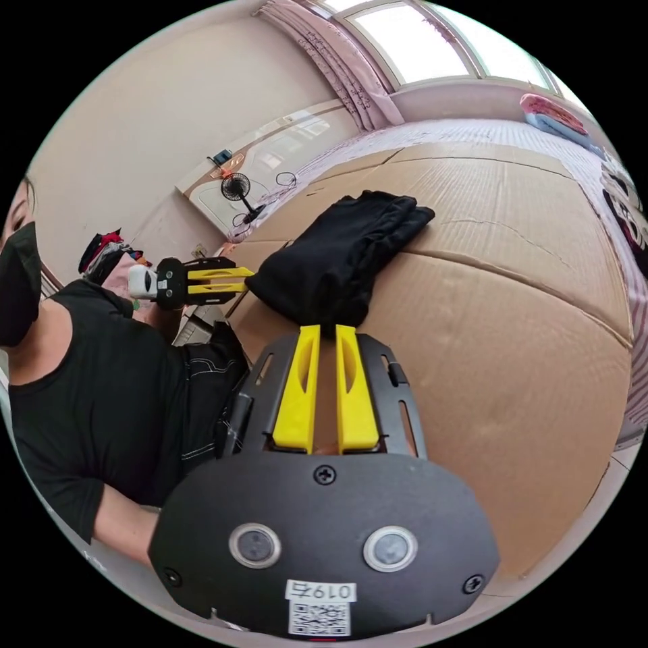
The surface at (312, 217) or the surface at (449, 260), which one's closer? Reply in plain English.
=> The surface at (449, 260) is the nearer one.
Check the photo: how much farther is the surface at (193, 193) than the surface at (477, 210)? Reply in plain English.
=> About 1.006m.
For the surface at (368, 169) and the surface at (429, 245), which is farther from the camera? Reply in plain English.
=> The surface at (368, 169) is further away.
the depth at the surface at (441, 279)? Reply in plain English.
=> 0.247m.
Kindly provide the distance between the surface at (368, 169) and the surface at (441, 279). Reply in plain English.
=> Roughly 0.875m.
